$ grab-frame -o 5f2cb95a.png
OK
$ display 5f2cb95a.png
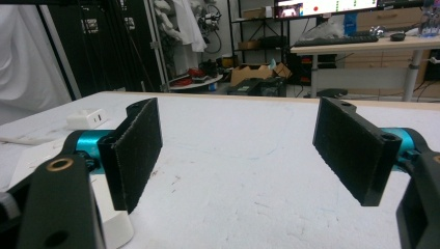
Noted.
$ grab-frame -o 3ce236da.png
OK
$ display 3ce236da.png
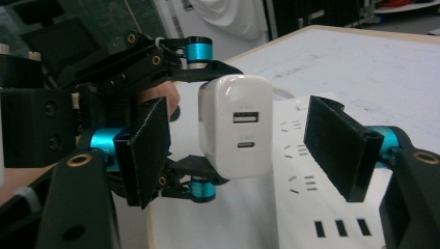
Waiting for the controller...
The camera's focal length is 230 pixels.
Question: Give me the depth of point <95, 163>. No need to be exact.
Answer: 0.07 m.

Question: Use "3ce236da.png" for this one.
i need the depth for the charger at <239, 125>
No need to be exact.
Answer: 0.10 m.

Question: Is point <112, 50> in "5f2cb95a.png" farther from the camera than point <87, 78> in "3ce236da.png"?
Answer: Yep.

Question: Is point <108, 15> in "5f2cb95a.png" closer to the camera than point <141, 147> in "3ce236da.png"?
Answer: Nope.

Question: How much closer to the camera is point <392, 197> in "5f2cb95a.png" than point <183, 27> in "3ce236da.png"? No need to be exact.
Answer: 1.47 m.

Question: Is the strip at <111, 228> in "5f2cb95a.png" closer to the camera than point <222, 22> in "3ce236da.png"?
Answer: Yep.

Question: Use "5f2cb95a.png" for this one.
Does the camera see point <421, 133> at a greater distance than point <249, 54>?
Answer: Nope.

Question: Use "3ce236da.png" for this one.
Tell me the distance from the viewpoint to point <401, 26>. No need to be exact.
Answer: 2.03 m.

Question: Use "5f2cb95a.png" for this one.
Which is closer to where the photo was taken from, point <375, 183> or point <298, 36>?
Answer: Point <375, 183>.

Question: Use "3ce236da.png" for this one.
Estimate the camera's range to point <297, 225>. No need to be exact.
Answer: 0.16 m.

